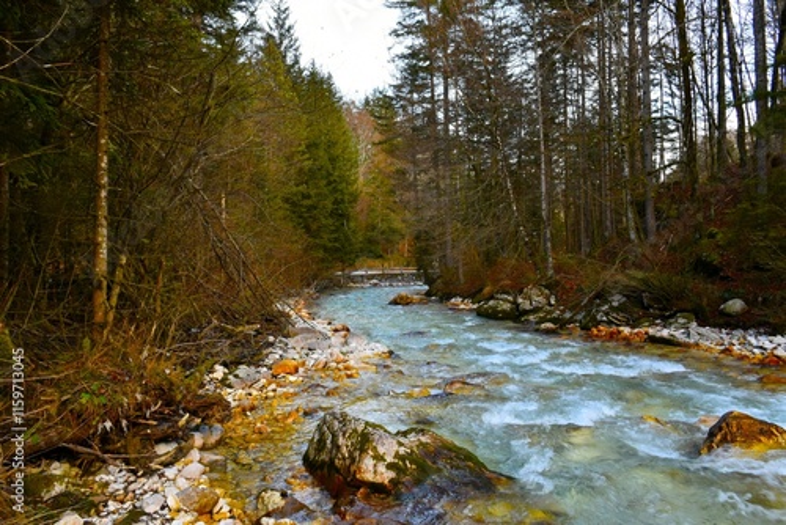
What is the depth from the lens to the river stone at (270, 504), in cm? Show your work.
Edge pixels: (256, 502), (285, 502)
Actual span across the view ~ 21.2 cm
Apparent span = 285 - 256 = 29 px
Focal length ~ 460 px
Distance from the camera = focal length * actual span / apparent span = 460 * 21.2 / 29 = 336.3 cm
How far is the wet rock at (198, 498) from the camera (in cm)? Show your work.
Edge pixels: (177, 497), (220, 497)
Actual span across the view ~ 30.7 cm
Apparent span = 220 - 177 = 43 px
Distance from the camera = focal length * actual span / apparent span = 460 * 30.7 / 43 = 328.4 cm
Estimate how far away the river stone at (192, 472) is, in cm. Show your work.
Edge pixels: (182, 477), (203, 465)
Actual span across the view ~ 19.6 cm
Apparent span = sqrt((203 - 182)**2 + (477 - 465)**2) = 24 px
Distance from the camera = focal length * actual span / apparent span = 460 * 19.6 / 24 = 375.7 cm
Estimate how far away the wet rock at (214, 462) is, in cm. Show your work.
Edge pixels: (200, 461), (226, 461)
Actual span across the view ~ 22.7 cm
Apparent span = 226 - 200 = 26 px
Distance from the camera = focal length * actual span / apparent span = 460 * 22.7 / 26 = 401.6 cm
